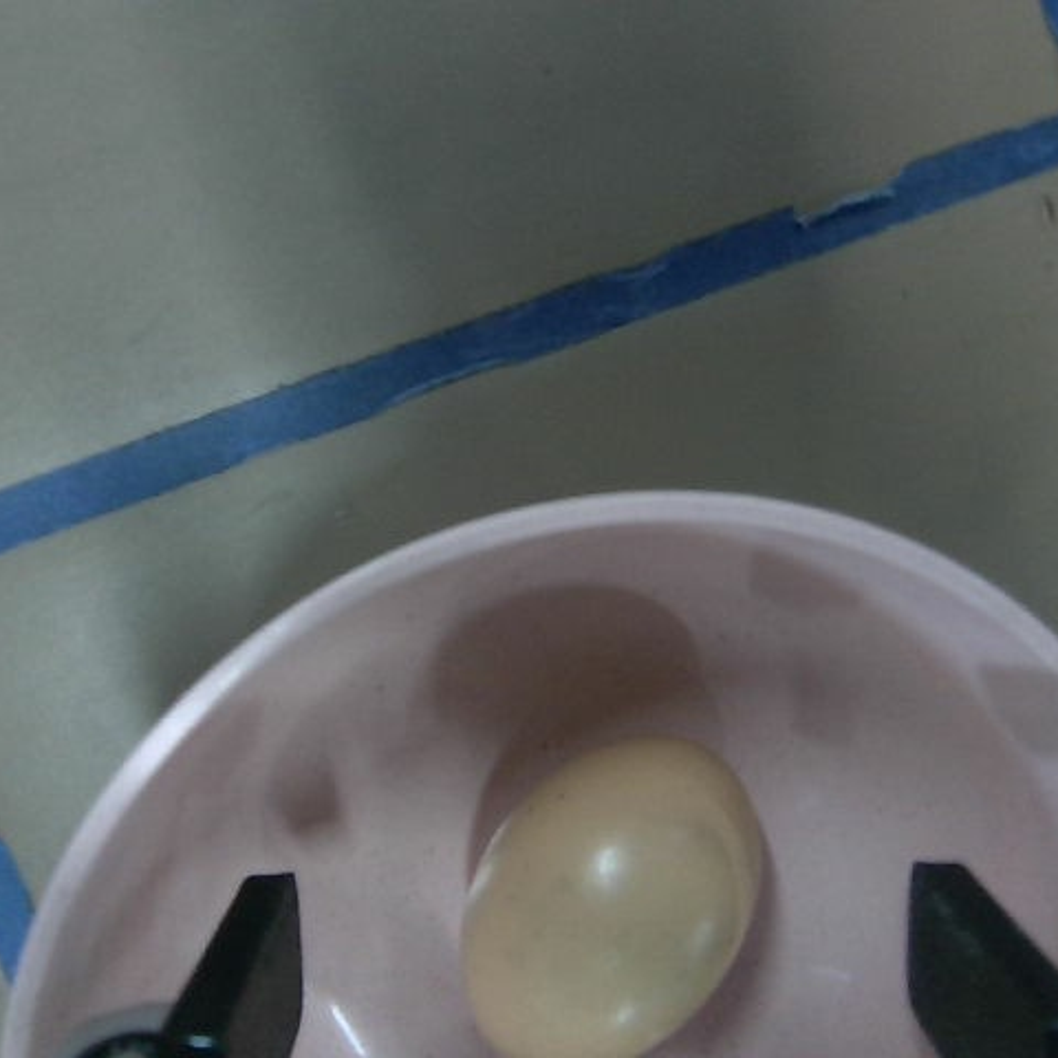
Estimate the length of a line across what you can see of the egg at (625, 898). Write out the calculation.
Actual size ≈ 4.7 cm
Edge pixels: (468, 898), (754, 898)
Size in pixels = 754 - 468 = 286 px
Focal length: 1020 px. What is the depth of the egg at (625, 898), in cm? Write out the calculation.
Distance from the camera = focal length · actual size / size in pixels = 1020 · 4.7 / 286 = 16.8 cm
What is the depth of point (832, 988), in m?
0.176
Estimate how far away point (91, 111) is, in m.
0.165
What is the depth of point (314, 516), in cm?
17.8
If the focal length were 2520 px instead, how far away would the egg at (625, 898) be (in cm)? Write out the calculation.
Distance from the camera = focal length · actual size / size in pixels = 2520 · 4.7 / 286 = 41.4 cm
